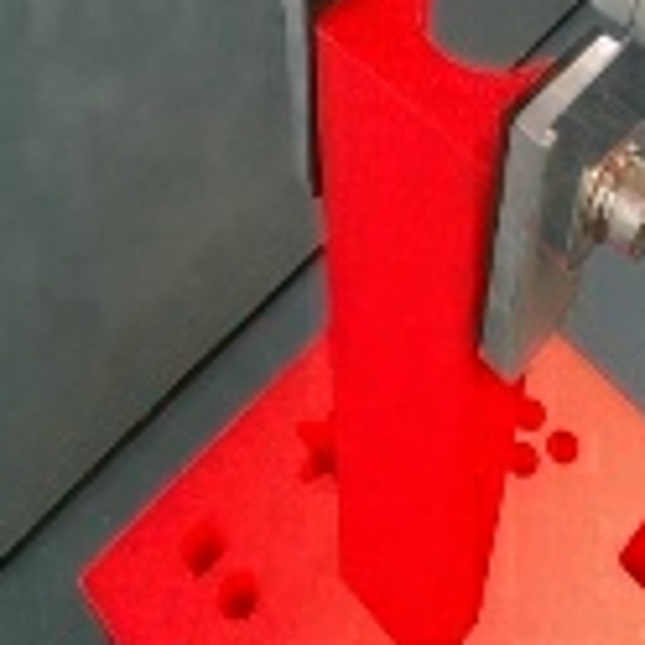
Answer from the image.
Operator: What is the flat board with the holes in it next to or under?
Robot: The board is under the upright red block.
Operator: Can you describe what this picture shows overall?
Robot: A bright red upright block with a curved notch at its top is positioned by metal gripper jaws. Below it is a flat red board with several holes of different shapes. The surroundings are dark grey surfaces, with a bit of shiny metal hardware at the right.
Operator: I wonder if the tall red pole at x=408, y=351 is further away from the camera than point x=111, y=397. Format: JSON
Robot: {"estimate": false}
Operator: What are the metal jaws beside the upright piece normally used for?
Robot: Gripping and holding objects
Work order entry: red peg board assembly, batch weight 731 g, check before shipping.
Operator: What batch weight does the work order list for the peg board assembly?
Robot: 731 g
